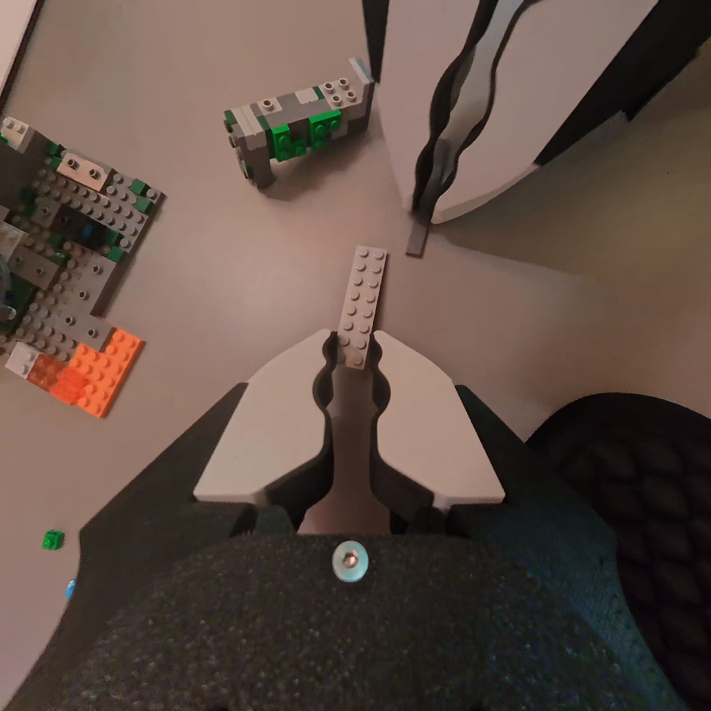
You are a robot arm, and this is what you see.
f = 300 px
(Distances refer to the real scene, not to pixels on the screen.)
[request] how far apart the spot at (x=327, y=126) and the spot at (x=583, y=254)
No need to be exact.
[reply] Approx. 0.14 m
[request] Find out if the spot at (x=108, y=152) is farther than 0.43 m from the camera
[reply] No
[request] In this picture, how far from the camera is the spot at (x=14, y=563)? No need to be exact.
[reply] Approx. 0.16 m
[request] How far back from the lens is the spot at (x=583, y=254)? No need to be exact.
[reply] Approx. 0.15 m
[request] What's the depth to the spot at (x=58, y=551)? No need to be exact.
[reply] Approx. 0.16 m
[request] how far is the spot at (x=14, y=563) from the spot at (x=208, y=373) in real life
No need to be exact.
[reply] Approx. 0.15 m
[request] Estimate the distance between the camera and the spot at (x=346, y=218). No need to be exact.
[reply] Approx. 0.16 m
